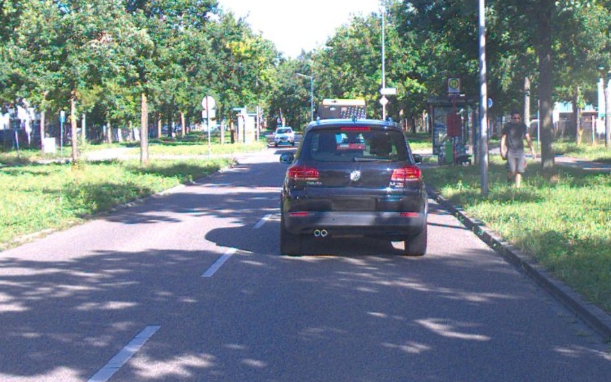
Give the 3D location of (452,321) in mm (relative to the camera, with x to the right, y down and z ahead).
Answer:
(1200, 1020, 9160)

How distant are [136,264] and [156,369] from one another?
6296 mm

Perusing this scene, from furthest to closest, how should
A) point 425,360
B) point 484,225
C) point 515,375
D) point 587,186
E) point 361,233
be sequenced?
1. point 587,186
2. point 484,225
3. point 361,233
4. point 425,360
5. point 515,375

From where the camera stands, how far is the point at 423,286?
442 inches

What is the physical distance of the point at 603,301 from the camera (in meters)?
9.57

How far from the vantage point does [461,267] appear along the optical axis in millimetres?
12959

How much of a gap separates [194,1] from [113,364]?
123 ft

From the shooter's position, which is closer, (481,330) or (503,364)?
(503,364)

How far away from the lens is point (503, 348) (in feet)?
26.5

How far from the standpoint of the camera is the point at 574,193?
2224 cm

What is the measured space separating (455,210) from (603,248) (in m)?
9.73

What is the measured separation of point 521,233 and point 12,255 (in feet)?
22.7

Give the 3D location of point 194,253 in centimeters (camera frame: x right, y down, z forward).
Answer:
(-143, 76, 1469)

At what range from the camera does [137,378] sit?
723 cm

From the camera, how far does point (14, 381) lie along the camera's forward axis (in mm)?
7204

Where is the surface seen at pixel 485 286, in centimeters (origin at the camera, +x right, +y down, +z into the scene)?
(181, 92, 1125)

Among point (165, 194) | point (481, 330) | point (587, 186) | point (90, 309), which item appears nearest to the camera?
point (481, 330)

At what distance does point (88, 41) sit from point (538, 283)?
23.3m

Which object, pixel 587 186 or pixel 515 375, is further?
pixel 587 186

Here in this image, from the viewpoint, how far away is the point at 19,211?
2270 cm

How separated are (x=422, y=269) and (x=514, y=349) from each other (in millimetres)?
4670

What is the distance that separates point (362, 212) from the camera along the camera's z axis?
1298 cm

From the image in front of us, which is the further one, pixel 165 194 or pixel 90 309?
pixel 165 194
